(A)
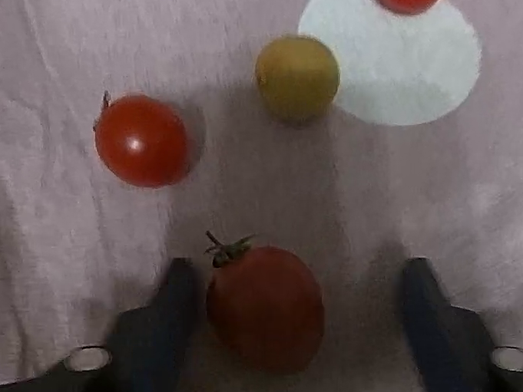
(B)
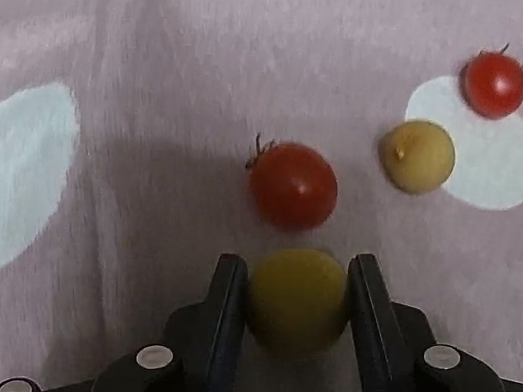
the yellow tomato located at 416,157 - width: 28 millimetres
